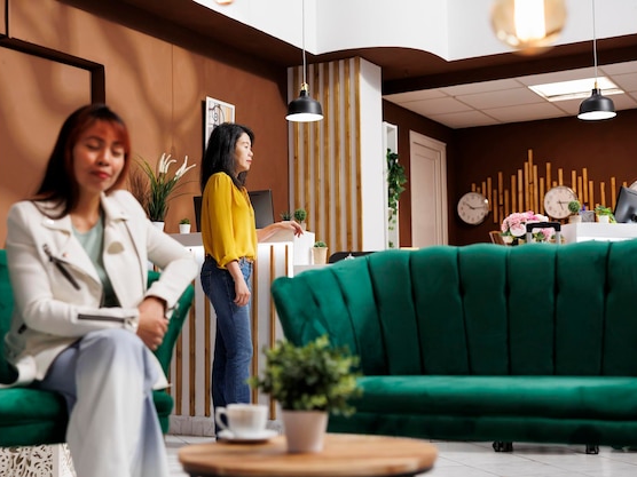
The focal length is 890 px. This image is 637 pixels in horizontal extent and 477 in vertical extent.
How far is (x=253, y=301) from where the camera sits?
4974 mm

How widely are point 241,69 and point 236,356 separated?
14.7 feet

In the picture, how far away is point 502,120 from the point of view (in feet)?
36.4

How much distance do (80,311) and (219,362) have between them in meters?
1.77

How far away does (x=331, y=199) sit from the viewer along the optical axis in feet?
27.6

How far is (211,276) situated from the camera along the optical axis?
13.3 feet

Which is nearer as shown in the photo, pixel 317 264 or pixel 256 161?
pixel 317 264

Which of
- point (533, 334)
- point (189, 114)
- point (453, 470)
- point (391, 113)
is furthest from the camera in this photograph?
point (391, 113)

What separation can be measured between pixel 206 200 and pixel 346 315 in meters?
1.07

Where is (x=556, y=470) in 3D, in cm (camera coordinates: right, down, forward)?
(103, 101, 387)

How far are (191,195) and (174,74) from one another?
98 cm

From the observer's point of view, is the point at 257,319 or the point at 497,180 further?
the point at 497,180

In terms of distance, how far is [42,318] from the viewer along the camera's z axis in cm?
242

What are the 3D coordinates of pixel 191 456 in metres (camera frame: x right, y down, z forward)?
(-0.25, 0.43, 1.75)

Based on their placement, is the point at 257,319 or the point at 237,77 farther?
the point at 237,77

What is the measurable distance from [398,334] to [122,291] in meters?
1.17

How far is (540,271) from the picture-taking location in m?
3.25

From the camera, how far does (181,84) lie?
717 centimetres

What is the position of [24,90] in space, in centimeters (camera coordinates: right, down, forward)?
(-193, -97, 580)

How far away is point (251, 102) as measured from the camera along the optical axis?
807 centimetres

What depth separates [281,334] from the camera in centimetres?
491

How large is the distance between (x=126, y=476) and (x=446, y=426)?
1008 mm

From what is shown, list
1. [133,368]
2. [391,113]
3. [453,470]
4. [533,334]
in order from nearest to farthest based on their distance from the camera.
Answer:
[133,368]
[533,334]
[453,470]
[391,113]
